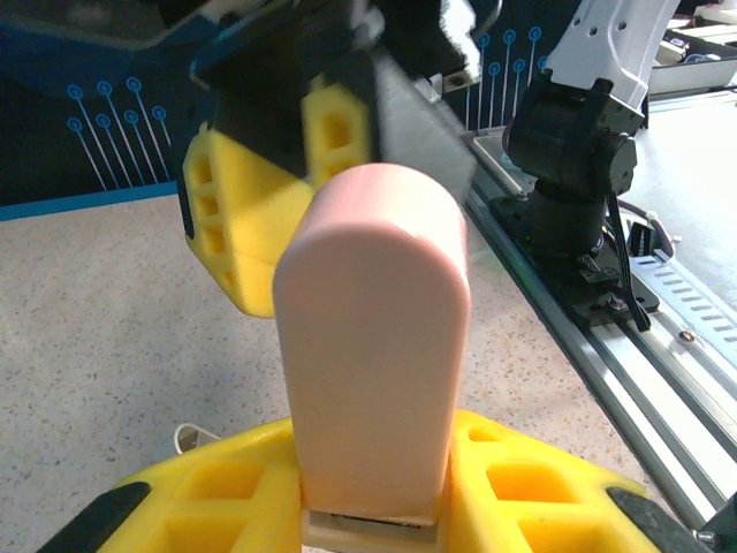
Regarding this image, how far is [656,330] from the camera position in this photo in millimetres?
336

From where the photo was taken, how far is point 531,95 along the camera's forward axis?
0.348m

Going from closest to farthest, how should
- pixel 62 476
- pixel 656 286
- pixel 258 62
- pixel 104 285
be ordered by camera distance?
pixel 258 62, pixel 62 476, pixel 656 286, pixel 104 285

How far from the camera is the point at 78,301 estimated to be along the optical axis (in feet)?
1.408

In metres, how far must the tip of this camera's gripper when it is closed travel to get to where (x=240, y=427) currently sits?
0.237

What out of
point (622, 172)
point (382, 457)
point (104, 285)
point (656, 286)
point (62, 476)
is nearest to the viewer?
point (382, 457)

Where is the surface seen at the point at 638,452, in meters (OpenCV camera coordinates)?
(0.161, 0.105, 0.264)

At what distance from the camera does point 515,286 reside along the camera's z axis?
1.285ft

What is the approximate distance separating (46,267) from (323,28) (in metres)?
0.502

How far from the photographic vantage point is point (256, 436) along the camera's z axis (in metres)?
0.079

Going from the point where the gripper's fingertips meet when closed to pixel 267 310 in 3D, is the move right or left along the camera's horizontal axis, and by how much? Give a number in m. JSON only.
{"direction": "left", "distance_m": 0.036}

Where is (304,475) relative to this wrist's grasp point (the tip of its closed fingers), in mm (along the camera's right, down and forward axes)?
(-11, -3, -23)

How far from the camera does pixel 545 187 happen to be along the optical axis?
1.239ft

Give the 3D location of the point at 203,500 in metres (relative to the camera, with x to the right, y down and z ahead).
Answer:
(-0.022, 0.030, 0.060)

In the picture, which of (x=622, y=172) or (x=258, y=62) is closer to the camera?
(x=258, y=62)

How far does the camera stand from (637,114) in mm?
324

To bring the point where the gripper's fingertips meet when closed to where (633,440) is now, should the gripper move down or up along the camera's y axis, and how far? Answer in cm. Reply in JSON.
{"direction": "down", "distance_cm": 6.6}

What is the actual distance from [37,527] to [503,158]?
22.82 inches

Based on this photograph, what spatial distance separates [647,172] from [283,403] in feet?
1.642

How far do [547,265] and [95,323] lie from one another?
0.408 m

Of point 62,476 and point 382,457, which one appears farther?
point 62,476

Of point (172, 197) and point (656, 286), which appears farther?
point (172, 197)

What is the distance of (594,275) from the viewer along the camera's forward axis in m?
0.367

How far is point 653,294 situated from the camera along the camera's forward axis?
35.8 cm

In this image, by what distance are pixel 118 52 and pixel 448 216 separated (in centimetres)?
64.7

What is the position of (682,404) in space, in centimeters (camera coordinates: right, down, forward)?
(20.2, 8.3, 28.5)

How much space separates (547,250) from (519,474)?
0.361 m
